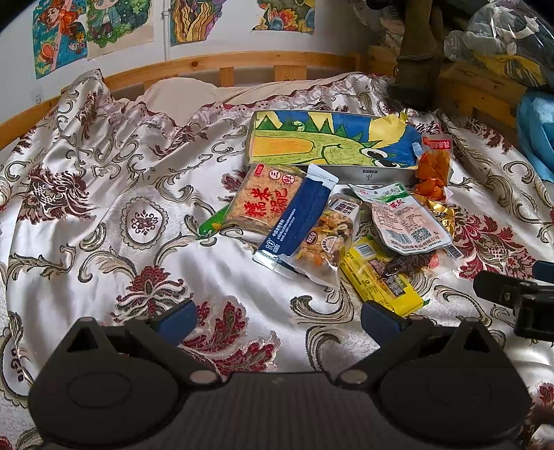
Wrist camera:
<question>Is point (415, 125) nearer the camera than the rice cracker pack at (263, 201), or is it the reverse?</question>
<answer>The rice cracker pack at (263, 201) is the nearer one.</answer>
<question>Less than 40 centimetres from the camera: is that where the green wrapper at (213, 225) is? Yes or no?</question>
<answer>Yes</answer>
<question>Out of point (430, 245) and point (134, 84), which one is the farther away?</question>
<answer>It's point (134, 84).</answer>
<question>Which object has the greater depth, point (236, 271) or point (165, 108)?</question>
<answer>The more distant is point (165, 108).</answer>
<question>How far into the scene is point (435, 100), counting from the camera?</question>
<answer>It's about 56.3 centimetres away.</answer>
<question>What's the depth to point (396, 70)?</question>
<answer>About 52.4 centimetres.</answer>
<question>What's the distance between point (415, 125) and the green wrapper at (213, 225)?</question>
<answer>roughly 56.1 centimetres</answer>
